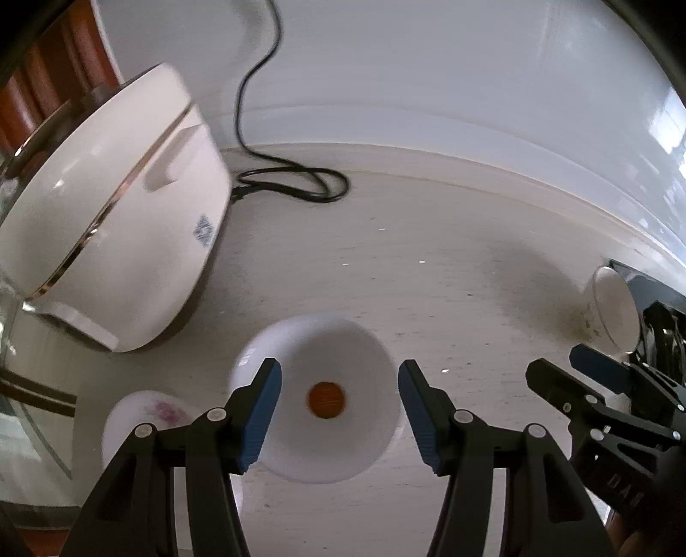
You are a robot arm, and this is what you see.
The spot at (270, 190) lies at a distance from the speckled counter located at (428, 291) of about 212 mm.
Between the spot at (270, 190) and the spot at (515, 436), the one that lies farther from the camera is the spot at (270, 190).
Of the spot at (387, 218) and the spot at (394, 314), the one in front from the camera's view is the spot at (394, 314).
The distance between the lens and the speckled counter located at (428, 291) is 244 mm.
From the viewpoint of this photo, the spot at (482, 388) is 197 mm away.
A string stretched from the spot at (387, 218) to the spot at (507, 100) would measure 201 mm.
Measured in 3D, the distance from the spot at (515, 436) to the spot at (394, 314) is 173 mm.
